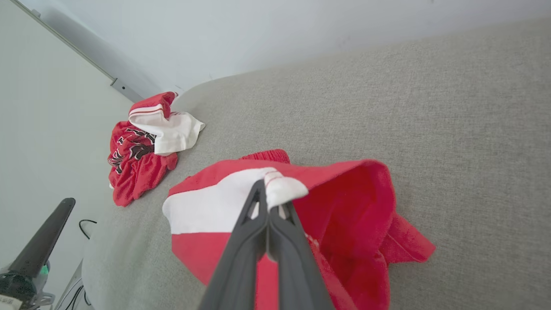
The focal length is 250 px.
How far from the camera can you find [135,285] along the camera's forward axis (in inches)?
12.43

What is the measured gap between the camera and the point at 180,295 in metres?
0.262

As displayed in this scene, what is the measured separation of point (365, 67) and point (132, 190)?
1.336 ft

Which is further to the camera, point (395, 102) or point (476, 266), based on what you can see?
point (395, 102)

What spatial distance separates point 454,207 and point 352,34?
0.546 m

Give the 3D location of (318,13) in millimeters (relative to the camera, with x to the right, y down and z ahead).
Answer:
(100, -330, 597)

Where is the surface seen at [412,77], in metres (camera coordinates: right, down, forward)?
(0.142, -0.080, 0.262)

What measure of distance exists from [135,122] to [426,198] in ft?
1.351

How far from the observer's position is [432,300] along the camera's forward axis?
147 millimetres

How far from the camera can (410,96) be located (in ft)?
0.813

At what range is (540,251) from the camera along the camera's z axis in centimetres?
13.4

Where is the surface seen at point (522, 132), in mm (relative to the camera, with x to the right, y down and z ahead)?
(178, -16, 176)

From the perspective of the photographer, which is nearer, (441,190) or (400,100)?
(441,190)

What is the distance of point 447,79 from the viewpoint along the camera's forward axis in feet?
0.775

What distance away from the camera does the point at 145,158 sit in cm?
40.8

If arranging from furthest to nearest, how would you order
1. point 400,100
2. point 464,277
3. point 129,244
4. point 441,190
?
point 129,244 → point 400,100 → point 441,190 → point 464,277

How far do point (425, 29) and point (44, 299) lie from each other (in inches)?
29.86

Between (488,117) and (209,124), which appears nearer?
(488,117)

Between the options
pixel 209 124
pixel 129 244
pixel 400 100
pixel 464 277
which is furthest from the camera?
pixel 209 124

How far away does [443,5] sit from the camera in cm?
47.7

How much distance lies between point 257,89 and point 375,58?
0.202 m

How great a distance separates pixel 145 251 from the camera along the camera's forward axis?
0.336 m
